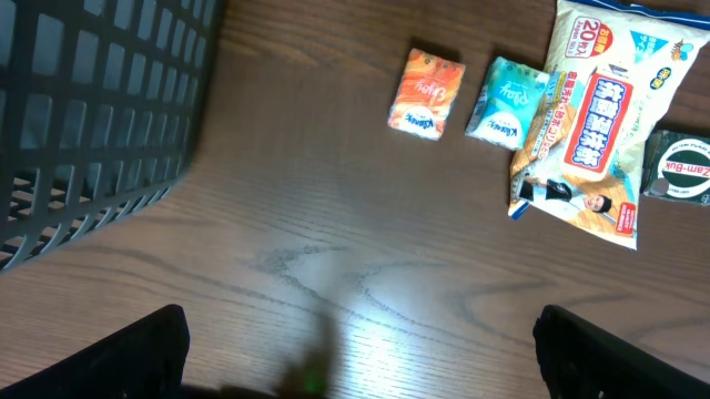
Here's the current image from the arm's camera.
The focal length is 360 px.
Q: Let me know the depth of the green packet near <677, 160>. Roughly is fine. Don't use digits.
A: thirteen inches
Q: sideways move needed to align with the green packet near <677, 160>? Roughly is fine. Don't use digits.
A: right: twelve inches
